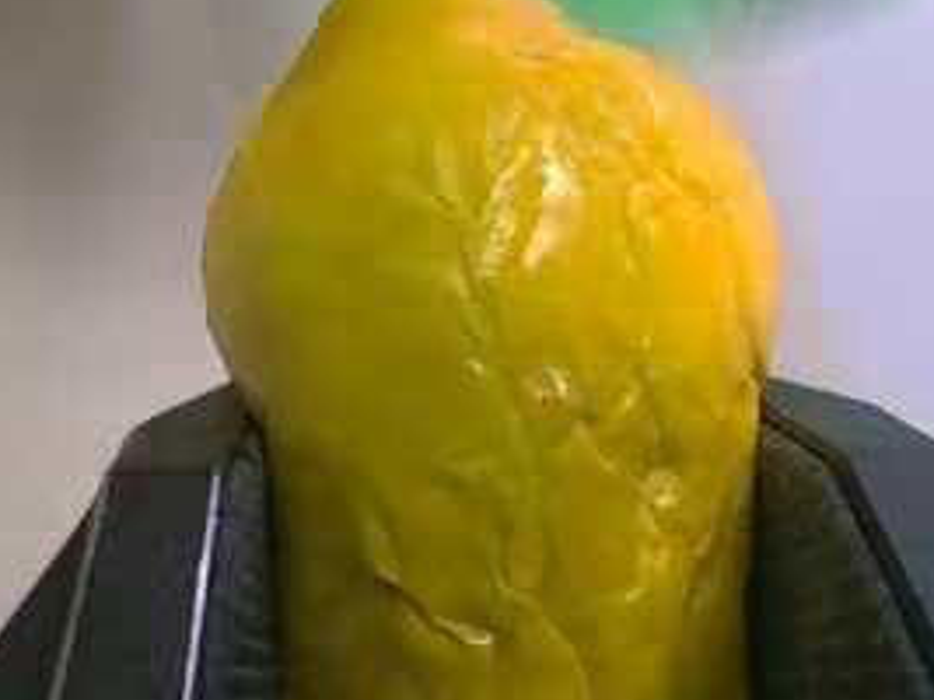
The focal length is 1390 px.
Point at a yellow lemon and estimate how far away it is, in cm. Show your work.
Position in the image: (494, 659)
Opposite edges: (275, 501), (751, 499)
Apparent size = sqrt((751 - 275)^2 + (501 - 499)^2) = 476 px
True size ≈ 2.8 cm
Depth = focal length * true size / apparent size = 1390 * 2.8 / 476 = 8.2 cm
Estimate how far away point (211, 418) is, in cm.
8.6
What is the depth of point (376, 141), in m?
0.080
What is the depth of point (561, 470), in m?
0.076
